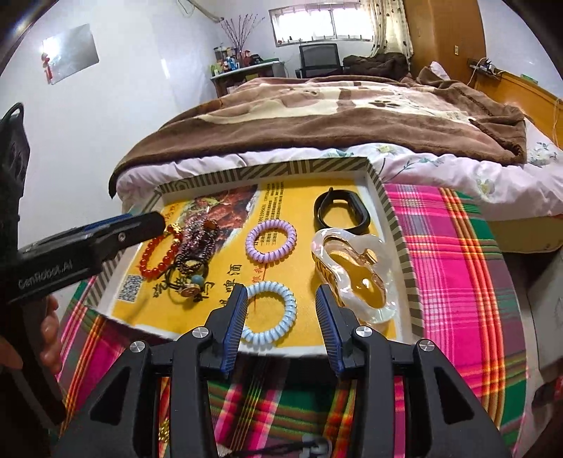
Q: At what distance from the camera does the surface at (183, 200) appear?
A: 32.4 cm from the camera.
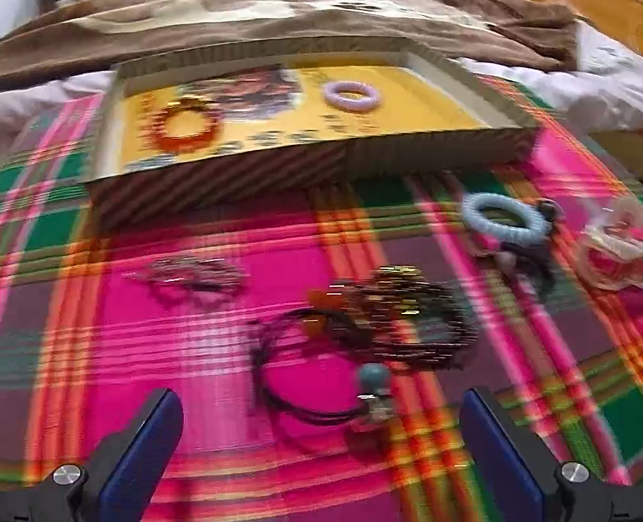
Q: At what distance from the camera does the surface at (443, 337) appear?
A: 17.0 cm from the camera.
